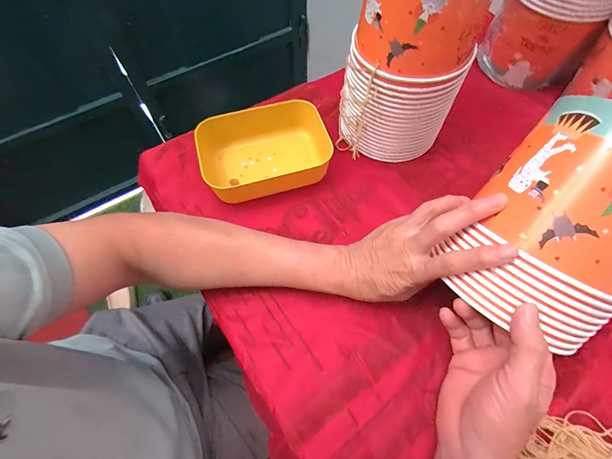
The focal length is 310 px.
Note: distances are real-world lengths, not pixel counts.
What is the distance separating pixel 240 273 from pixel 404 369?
0.742ft

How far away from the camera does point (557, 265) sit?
25.8cm

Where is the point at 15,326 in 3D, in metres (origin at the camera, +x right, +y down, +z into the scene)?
(-0.231, 0.077, 0.244)

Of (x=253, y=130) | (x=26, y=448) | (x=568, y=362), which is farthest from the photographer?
(x=253, y=130)

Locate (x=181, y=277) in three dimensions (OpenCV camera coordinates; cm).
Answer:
(-14.7, 5.6, 36.1)

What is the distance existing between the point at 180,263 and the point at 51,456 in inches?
7.45

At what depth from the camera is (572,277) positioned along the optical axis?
0.840 feet

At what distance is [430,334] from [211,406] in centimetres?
38.9

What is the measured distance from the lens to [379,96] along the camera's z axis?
0.415 m

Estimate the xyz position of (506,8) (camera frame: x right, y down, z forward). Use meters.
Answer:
(0.347, -0.383, 0.532)

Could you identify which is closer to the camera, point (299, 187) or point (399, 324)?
point (399, 324)

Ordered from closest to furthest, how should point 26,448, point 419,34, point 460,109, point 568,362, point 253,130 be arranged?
point 26,448, point 419,34, point 568,362, point 253,130, point 460,109

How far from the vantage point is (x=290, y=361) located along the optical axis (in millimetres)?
370

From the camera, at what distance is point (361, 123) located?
0.465 m

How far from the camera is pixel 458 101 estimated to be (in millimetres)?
569

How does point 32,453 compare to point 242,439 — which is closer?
point 32,453

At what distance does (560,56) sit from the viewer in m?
0.527

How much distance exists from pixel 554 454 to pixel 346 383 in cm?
22.3

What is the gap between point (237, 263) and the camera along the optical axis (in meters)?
0.367

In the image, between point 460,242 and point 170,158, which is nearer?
point 460,242

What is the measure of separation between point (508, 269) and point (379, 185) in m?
0.255

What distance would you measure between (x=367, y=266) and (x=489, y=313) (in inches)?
5.01

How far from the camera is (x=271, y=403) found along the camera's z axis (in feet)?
1.159
